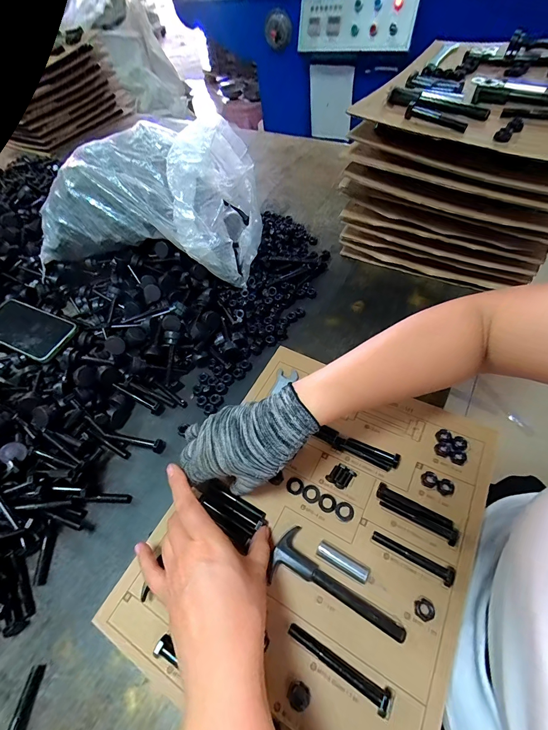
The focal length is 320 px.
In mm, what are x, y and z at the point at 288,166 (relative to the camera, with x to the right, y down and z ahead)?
(36, -499, 807)

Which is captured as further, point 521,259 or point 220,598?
point 521,259

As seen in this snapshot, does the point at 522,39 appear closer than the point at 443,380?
No

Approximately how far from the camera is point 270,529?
0.344 meters

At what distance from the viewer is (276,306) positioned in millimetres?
527

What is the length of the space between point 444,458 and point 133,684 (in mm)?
378

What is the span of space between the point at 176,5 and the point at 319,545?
218.2 cm

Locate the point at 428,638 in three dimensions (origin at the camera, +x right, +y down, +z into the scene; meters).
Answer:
(0.135, 0.239, 0.281)

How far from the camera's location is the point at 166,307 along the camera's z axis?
507 millimetres

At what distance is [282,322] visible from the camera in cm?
51.0

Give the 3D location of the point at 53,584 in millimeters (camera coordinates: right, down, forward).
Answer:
(-233, 233, 340)

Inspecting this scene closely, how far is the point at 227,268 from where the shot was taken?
521mm

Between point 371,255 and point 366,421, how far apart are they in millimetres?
316

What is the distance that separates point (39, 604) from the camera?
0.330 m

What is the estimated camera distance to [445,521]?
327mm

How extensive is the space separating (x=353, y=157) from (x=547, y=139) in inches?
8.84

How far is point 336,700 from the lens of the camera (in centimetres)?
26.7

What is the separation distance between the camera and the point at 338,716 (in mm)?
261

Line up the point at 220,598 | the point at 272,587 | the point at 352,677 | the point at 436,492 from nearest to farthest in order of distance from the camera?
the point at 220,598 < the point at 352,677 < the point at 272,587 < the point at 436,492

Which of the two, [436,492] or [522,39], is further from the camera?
[522,39]

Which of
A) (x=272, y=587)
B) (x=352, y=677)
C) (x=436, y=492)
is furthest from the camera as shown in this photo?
(x=436, y=492)

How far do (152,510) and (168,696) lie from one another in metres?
0.160
